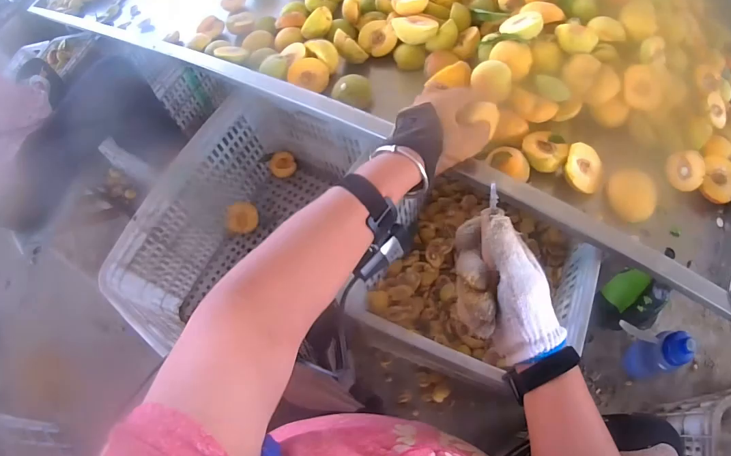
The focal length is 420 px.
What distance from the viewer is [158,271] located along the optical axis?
81.4 cm

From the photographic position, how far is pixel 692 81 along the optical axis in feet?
1.556

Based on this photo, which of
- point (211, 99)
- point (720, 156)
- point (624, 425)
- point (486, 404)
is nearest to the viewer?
point (624, 425)

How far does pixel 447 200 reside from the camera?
90.2cm

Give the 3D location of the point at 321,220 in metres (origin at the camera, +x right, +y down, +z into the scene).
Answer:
(-0.038, -0.007, 0.358)

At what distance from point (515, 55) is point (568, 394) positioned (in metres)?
0.431

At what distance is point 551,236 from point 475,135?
460 millimetres

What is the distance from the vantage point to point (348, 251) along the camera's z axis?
0.370 meters

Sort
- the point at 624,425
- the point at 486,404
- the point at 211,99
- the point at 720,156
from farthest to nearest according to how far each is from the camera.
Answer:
the point at 211,99 > the point at 486,404 > the point at 720,156 > the point at 624,425

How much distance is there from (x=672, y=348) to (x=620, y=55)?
19.82 inches

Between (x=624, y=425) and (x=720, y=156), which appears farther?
(x=720, y=156)

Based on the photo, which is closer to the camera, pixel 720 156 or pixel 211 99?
pixel 720 156

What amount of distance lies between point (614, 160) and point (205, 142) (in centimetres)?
73.6

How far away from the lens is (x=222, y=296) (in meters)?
0.294

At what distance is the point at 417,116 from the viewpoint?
433mm

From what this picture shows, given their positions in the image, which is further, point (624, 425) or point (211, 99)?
point (211, 99)

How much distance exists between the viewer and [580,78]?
495mm

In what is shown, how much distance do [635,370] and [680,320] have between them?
20.6 cm

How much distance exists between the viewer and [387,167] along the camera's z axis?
15.64 inches

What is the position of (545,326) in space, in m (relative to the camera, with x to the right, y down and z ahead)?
(0.158, 0.088, 0.339)

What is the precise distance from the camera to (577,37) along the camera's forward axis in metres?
0.470

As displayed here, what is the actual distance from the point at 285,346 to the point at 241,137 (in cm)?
66.2

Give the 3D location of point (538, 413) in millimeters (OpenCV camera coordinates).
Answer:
(156, 174, 336)
